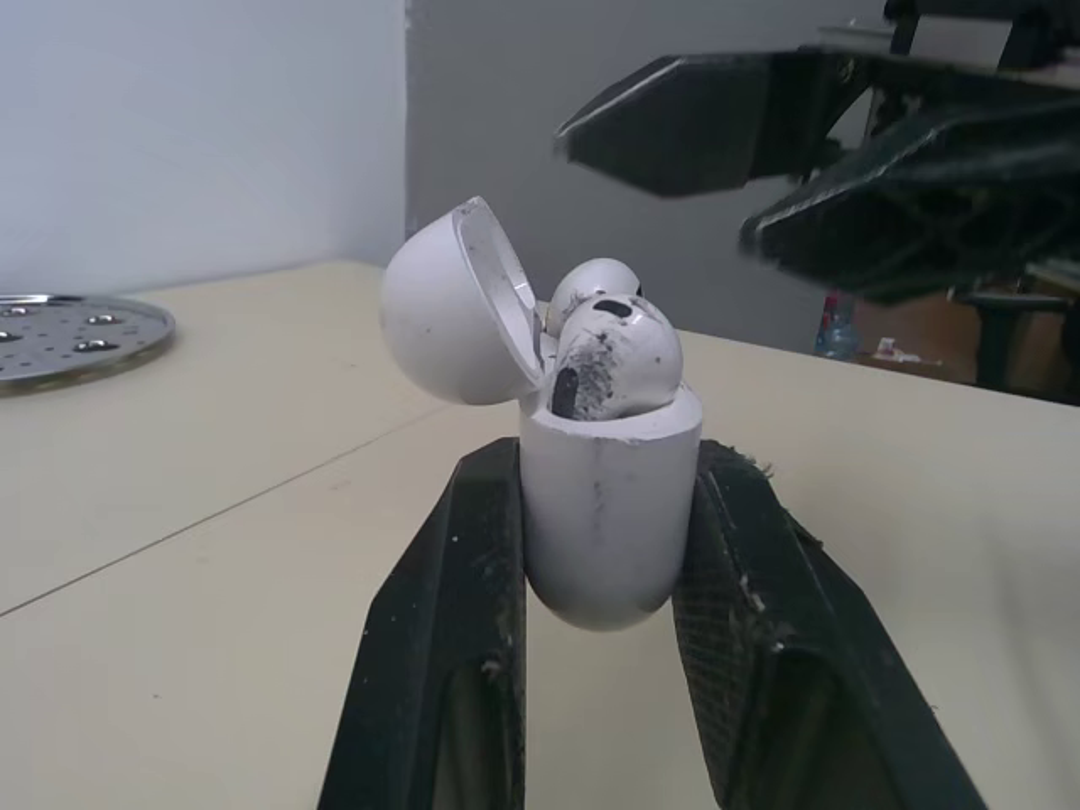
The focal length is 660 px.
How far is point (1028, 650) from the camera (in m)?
0.238
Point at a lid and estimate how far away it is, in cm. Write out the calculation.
Position in the image: (459, 302)
Opposite edges: (418, 233), (502, 401)
Size in the image = sqrt((502 - 418)^2 + (401 - 233)^2) = 188 px
Actual size: about 2.1 cm
Distance = focal length * actual size / size in the image = 660 * 2.1 / 188 = 7.4 cm
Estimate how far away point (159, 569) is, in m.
0.246
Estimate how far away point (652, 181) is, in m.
0.139
